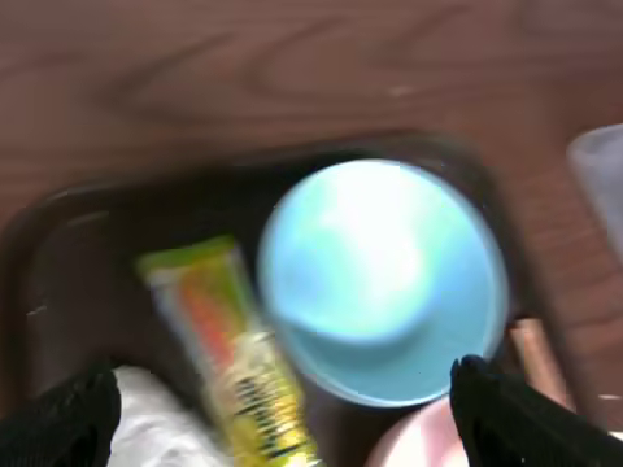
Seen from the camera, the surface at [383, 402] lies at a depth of 0.18 m.
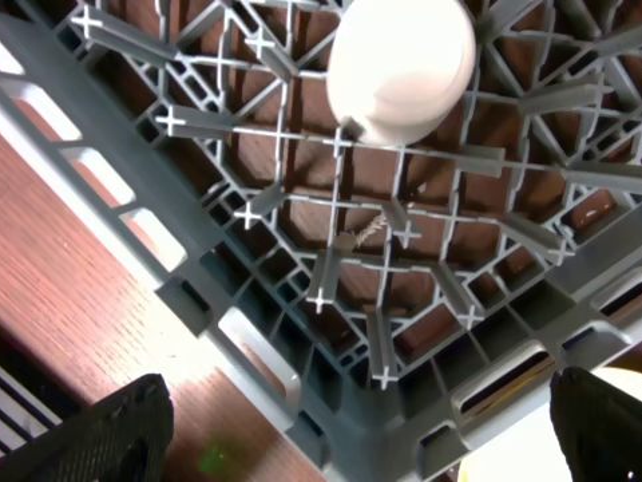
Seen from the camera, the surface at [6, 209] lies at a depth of 0.31 m.
